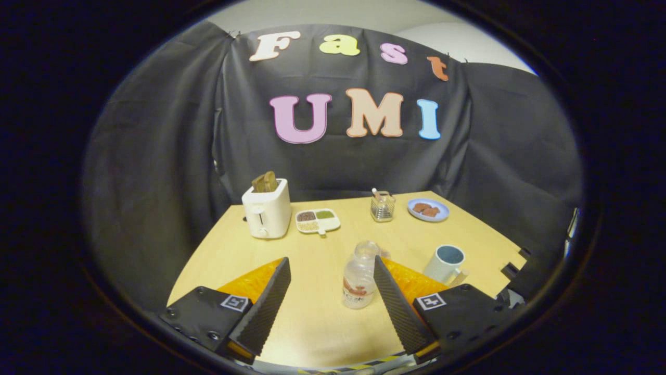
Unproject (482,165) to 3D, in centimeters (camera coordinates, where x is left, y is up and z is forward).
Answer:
(-107.3, 24.5, 90.7)

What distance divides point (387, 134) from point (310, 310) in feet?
3.062

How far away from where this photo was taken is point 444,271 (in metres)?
0.286

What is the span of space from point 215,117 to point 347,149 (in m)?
0.745

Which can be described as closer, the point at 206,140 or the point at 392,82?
the point at 206,140

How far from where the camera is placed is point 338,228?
57.5 cm

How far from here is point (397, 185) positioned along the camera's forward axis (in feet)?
3.227

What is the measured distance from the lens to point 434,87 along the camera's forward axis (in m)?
0.792

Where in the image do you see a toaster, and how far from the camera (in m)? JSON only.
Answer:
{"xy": [267, 211], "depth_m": 0.456}

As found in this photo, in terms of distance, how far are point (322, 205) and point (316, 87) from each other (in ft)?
2.223

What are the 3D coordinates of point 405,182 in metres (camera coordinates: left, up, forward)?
(-0.416, 0.085, 0.984)

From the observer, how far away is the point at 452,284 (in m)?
0.260

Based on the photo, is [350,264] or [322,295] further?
[322,295]

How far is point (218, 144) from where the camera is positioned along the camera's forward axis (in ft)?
2.233

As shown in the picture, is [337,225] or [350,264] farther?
[337,225]

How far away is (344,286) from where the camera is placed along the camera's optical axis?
244 millimetres

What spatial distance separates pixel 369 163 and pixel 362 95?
0.438 meters

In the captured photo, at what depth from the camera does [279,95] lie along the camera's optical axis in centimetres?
67.4

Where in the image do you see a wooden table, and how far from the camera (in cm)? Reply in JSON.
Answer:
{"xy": [322, 307], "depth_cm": 27.1}
